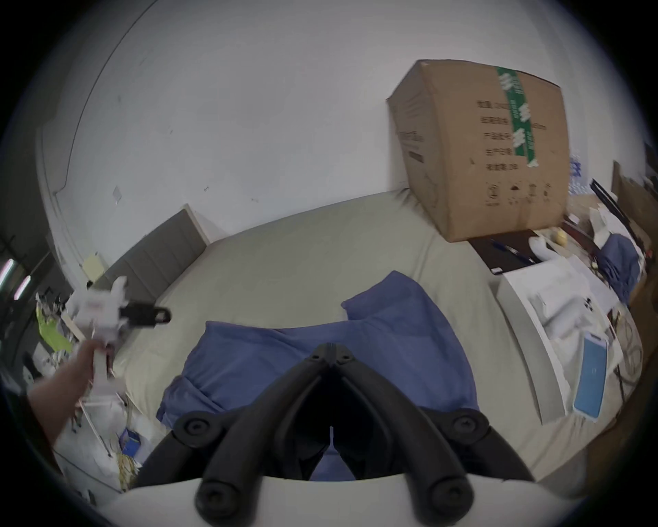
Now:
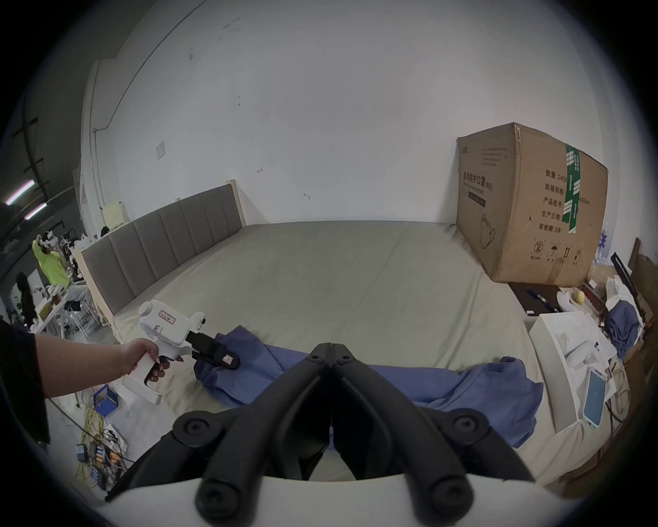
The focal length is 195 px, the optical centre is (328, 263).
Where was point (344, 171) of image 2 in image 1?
[282, 165]
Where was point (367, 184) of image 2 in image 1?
[308, 172]
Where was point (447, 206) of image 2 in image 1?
[395, 171]
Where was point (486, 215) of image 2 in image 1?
[427, 171]
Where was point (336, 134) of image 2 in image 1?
[265, 132]
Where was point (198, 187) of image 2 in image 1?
[158, 220]
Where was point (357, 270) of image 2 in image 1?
[300, 264]
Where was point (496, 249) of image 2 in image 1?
[444, 205]
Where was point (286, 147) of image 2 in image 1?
[223, 158]
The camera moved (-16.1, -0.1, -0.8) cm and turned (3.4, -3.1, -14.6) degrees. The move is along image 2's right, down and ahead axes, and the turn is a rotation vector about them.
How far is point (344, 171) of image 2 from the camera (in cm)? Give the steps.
Match in image 1: (282, 165)
Lens distortion: too large to triangulate
Depth ≈ 106.3 cm
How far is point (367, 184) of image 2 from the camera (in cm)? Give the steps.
Match in image 1: (308, 172)
Lens distortion: too large to triangulate
Depth ≈ 106.3 cm
